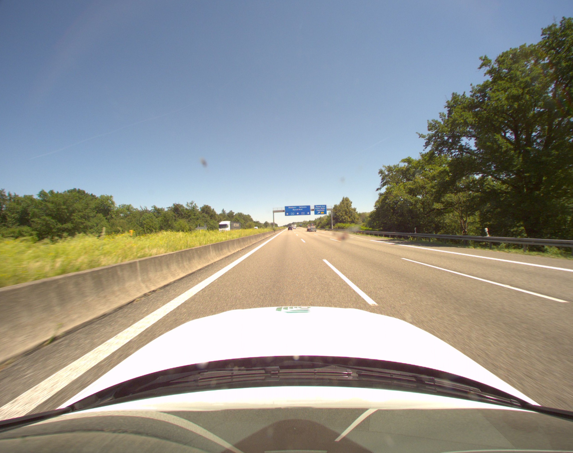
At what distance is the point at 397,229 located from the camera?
121 ft

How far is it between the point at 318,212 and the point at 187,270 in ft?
234

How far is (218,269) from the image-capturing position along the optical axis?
7.90 meters

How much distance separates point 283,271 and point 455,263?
6752mm

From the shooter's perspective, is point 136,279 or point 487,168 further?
point 487,168

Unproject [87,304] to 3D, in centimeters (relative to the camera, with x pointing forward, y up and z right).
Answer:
(354, -130, -335)

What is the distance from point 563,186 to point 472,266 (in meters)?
15.1

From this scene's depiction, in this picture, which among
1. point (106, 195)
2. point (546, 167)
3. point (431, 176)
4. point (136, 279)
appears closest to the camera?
point (136, 279)

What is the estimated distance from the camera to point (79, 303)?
3.45 meters

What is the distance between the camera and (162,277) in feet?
18.5

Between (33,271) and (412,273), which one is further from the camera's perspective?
(412,273)

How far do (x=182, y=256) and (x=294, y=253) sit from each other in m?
6.61

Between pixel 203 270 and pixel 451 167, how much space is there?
2581 centimetres

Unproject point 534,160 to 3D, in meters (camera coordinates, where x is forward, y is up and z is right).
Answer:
(13.93, 4.14, 15.88)

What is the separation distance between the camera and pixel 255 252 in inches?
534

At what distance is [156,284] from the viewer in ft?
17.3

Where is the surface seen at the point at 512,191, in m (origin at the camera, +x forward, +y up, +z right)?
(18.06, 2.82, 18.74)

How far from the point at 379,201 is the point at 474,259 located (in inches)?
1221

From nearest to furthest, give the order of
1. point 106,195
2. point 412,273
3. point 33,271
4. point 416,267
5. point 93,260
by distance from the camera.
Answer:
point 33,271 → point 93,260 → point 412,273 → point 416,267 → point 106,195

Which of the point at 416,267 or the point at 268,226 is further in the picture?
the point at 268,226

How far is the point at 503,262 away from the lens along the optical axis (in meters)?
8.67

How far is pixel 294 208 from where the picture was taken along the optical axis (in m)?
76.8

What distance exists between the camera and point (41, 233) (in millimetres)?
39160
